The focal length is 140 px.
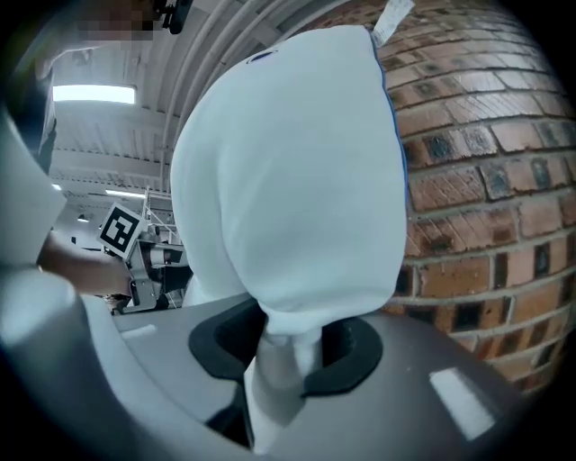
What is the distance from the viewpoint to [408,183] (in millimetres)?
155

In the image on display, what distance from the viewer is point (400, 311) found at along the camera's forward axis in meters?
0.152

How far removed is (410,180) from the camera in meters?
0.152
